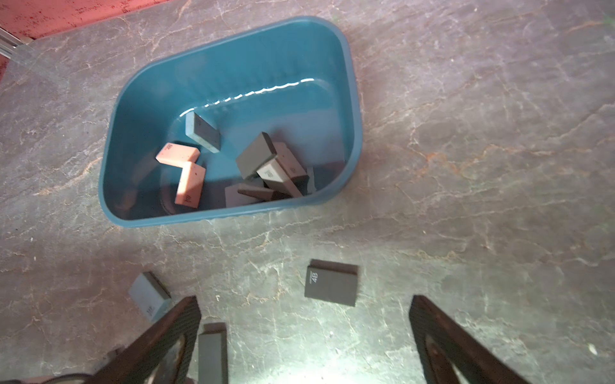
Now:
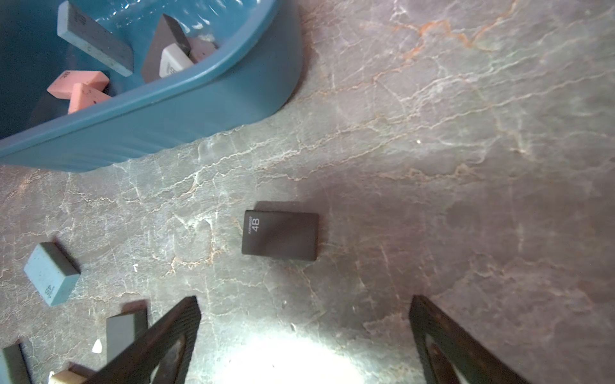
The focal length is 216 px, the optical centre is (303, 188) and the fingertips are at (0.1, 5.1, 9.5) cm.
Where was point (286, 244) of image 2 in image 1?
[336, 293]
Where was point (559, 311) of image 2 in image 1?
[507, 352]
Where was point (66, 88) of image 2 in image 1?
[171, 159]
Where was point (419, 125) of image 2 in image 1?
[424, 221]
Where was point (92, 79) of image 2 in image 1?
[191, 154]
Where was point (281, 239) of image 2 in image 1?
[332, 289]
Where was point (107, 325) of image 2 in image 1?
[199, 341]
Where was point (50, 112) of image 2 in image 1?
[150, 169]
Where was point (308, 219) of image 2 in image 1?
[352, 277]
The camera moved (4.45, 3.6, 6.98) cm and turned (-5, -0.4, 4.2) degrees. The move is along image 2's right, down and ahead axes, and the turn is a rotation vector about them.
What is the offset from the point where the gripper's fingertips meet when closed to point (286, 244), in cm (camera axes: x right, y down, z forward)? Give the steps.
Same point in image 1: (336, 293)
Lens distortion: small
With the camera's turn undone = (336, 293) rotated by (5, 0.4, -4.2) degrees = (343, 268)
Parallax in x = 343 - 286 = 57 px
Pixels from centre = 343 - 303 = 40 px
Depth = (focal length * move right - pixels from centre * move ahead) / parallax = (216 * 4.45 - 40 * 6.98) / 57 = (961.2 - 279.2) / 57 = 682 / 57 = 12.0 cm
Right of the camera ~ -0.9 cm
Down from the camera ~ 2.9 cm
Offset = (right, down, depth) - fingertips = (-0.9, 2.9, 12.0) - (0.1, 5.1, 9.5) = (-1.0, -2.2, 2.5) cm
Between the fingers? no
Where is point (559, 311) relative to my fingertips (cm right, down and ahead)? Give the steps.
Same point in image 1: (507, 352)
Lens distortion: small
With the camera's turn undone = (507, 352) rotated by (5, 0.4, -4.2) degrees = (509, 311)
Parallax in x = 509 - 559 = -50 px
Pixels from centre = 509 - 303 = 206 px
Depth = (focal length * move right - pixels from centre * move ahead) / parallax = (216 * 4.45 - 206 * 6.98) / (-50) = (961.2 - 1437.88) / (-50) = -476.68 / (-50) = 9.5 cm
Right of the camera ~ 11.3 cm
Down from the camera ~ 5.1 cm
Offset = (right, down, depth) - fingertips = (11.3, 5.1, 9.5) - (0.1, 5.1, 9.5) = (11.2, 0.0, 0.0) cm
Between the fingers? no
